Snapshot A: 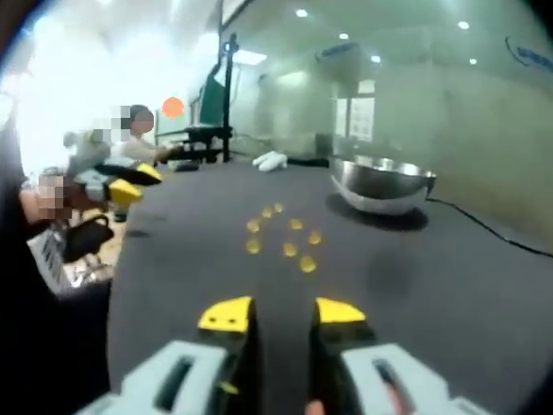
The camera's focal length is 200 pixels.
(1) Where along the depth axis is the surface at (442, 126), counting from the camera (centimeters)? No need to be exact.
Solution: 39 cm
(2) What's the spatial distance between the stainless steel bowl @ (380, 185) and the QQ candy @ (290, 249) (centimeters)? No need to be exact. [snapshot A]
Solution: 15 cm
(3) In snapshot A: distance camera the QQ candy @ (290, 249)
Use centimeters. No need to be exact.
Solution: 22 cm
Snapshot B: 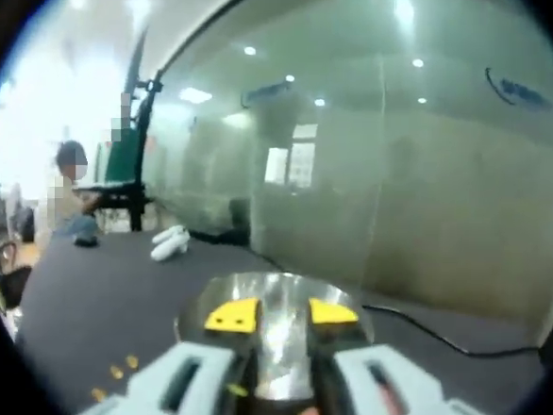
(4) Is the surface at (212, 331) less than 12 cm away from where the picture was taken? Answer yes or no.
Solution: yes
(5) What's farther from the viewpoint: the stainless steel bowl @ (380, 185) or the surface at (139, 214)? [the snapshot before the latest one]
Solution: the surface at (139, 214)
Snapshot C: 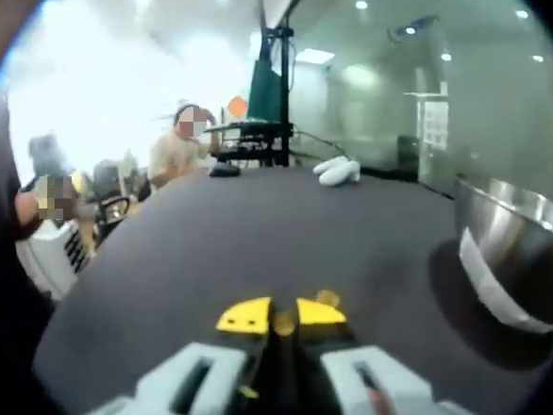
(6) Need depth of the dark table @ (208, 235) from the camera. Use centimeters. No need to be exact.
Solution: 22 cm
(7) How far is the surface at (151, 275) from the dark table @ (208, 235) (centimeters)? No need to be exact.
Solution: 9 cm
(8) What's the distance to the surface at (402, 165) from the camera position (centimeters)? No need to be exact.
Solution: 57 cm
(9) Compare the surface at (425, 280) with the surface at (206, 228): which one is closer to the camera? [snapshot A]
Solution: the surface at (425, 280)
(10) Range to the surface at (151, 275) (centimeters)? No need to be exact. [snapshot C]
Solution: 15 cm
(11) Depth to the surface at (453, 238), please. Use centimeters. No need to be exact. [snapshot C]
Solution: 19 cm
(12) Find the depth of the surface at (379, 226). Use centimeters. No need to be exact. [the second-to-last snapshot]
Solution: 41 cm
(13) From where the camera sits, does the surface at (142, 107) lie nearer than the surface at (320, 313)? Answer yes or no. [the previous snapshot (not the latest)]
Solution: no
